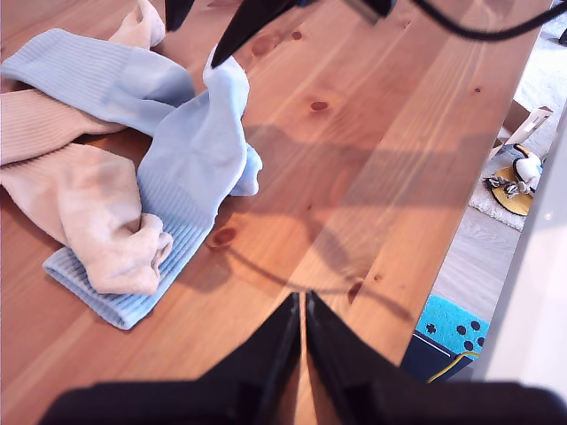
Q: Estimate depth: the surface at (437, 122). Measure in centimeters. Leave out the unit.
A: 36.8
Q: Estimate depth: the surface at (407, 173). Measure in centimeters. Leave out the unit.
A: 33.2
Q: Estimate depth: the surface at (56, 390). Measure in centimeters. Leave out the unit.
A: 21.9
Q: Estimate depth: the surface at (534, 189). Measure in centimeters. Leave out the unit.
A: 125.2
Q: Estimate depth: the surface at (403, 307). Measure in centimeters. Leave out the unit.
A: 26.8
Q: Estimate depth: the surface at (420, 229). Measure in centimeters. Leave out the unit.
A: 30.3
